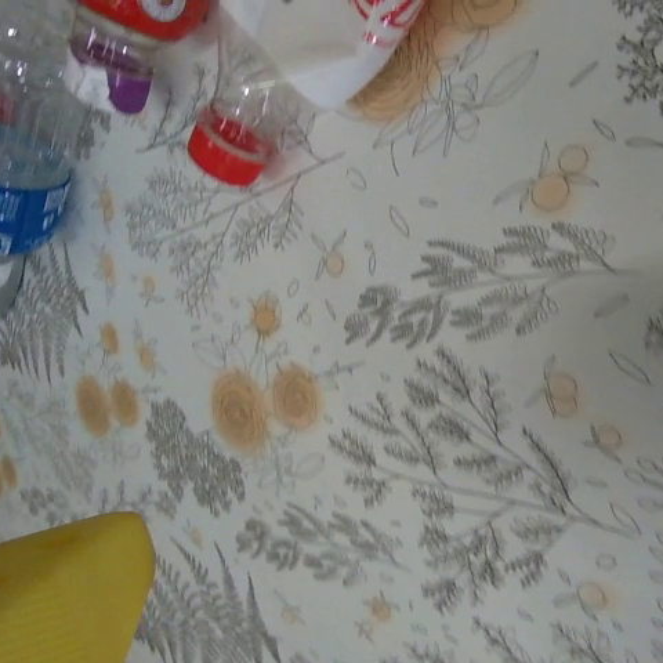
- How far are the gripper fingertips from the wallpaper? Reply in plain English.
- 10.8 cm from the fingertips.
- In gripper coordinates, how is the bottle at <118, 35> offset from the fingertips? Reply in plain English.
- Head 11.6 cm to the left, 8.9 cm up and 17.3 cm forward.
